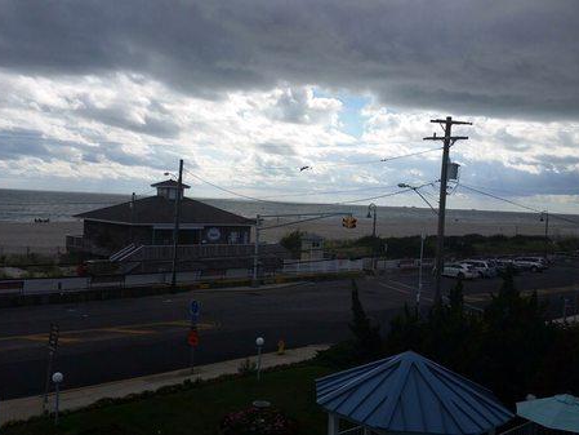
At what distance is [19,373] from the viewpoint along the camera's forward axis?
20157mm

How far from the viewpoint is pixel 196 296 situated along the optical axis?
3948 centimetres

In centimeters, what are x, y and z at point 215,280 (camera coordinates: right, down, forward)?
(-508, 437, 4506)

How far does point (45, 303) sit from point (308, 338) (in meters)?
15.1

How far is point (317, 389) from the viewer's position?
11.2 metres

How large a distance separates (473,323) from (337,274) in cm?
3662

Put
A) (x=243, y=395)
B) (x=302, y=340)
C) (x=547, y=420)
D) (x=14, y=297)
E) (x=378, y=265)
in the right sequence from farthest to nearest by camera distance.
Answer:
(x=378, y=265)
(x=14, y=297)
(x=302, y=340)
(x=243, y=395)
(x=547, y=420)

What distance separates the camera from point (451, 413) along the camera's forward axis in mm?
9579

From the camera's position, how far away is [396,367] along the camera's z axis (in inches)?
406

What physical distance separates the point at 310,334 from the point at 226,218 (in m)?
24.7

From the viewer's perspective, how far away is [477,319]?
16.6m

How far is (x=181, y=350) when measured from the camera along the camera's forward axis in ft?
79.9

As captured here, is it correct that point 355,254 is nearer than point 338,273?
No

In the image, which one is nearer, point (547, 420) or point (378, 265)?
point (547, 420)

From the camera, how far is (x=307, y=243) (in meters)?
60.0

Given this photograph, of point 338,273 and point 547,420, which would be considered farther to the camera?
point 338,273

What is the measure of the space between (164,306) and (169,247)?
11562 millimetres

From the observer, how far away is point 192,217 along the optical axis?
165ft

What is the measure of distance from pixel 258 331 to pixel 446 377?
63.0 feet

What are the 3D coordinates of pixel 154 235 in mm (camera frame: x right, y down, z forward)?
(-9857, 1319, 47330)

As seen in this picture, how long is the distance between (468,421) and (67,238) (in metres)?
46.4

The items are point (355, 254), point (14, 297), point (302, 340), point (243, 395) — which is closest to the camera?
point (243, 395)

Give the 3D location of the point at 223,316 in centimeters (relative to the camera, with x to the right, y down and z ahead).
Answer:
(-325, 491, 3220)
